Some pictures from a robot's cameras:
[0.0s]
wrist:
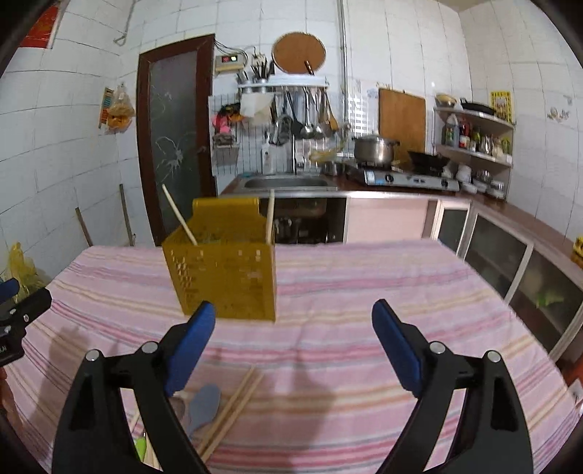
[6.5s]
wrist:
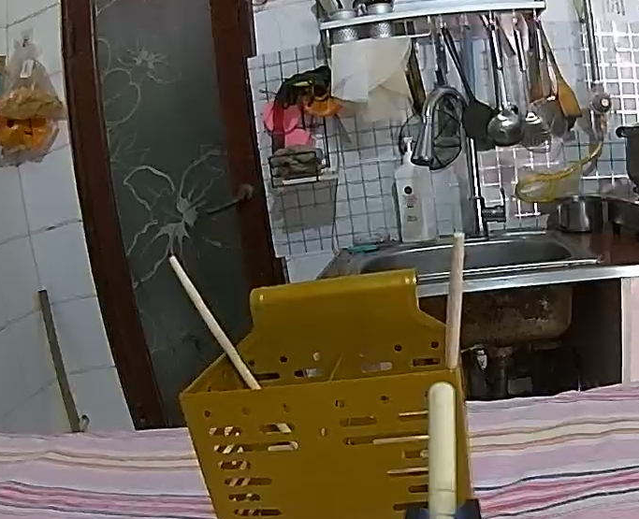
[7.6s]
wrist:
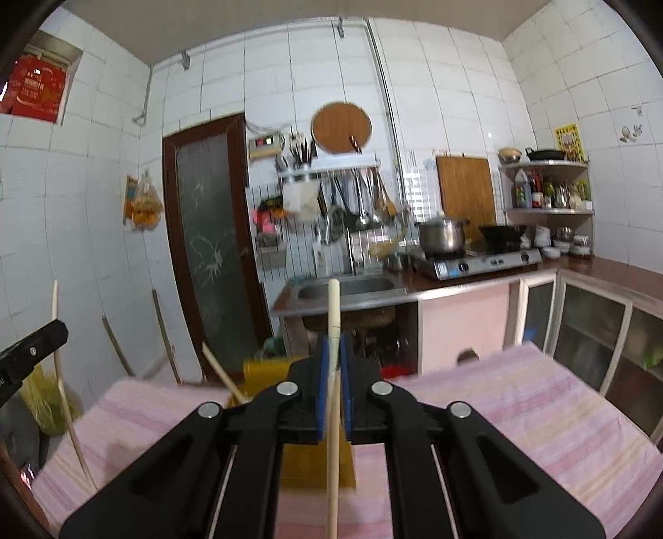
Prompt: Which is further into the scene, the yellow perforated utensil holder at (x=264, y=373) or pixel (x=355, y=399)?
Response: the yellow perforated utensil holder at (x=264, y=373)

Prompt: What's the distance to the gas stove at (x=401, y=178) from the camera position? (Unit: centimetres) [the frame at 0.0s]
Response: ~109.7 cm

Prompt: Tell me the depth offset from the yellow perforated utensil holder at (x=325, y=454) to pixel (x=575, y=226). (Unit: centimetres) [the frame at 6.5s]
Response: ~110.5 cm

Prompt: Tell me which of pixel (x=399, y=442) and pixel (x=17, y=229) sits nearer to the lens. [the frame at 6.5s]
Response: pixel (x=399, y=442)

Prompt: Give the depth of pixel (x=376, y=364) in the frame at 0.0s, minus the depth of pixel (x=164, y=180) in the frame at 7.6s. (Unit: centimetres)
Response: -118.8 cm

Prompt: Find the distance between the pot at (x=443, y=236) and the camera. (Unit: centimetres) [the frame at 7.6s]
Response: ~113.7 cm

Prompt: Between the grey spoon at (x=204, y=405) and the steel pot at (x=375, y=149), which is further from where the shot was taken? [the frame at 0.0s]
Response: the steel pot

